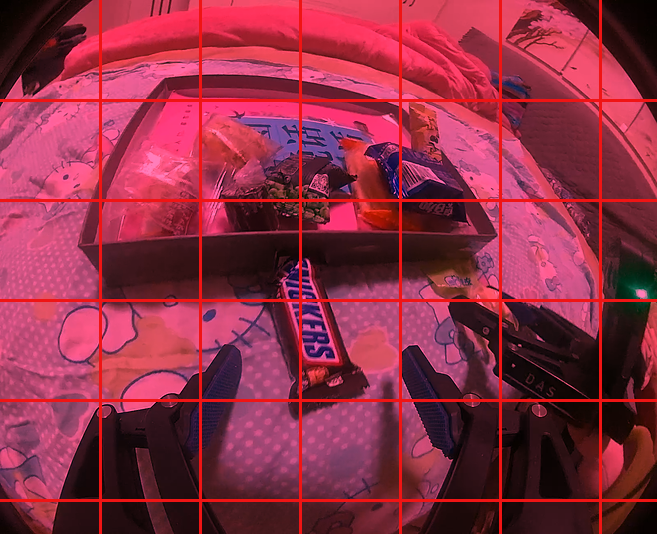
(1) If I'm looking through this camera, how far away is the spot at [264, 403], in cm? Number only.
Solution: 11.0
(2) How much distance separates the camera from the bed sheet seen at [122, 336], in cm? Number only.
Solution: 9.6
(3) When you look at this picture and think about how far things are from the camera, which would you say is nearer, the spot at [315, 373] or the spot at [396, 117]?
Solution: spot at [315, 373]
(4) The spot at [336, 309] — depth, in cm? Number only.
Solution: 14.7
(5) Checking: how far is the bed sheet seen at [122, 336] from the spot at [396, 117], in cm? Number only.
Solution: 37.4
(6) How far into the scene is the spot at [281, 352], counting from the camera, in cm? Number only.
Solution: 12.5
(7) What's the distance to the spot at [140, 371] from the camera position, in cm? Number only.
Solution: 9.3
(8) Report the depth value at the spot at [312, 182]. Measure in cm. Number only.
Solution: 13.9
